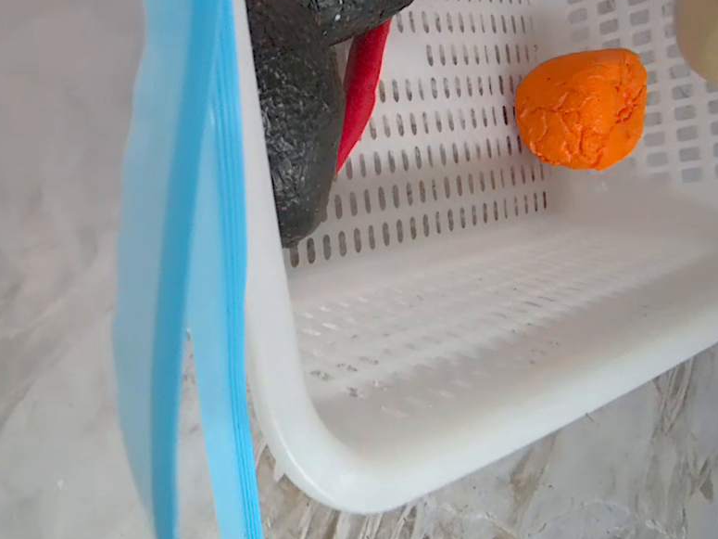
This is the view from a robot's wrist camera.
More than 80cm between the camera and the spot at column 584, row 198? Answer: No.
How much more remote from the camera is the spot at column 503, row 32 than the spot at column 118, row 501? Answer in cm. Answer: The spot at column 503, row 32 sits 17.7cm further back.
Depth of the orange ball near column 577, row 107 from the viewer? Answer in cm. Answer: I'd say 36.2cm.
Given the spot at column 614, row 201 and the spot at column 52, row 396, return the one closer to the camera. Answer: The spot at column 52, row 396 is nearer.
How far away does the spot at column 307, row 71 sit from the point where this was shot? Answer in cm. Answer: Somewhere near 20.6cm.
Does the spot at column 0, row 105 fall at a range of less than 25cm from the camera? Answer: Yes.
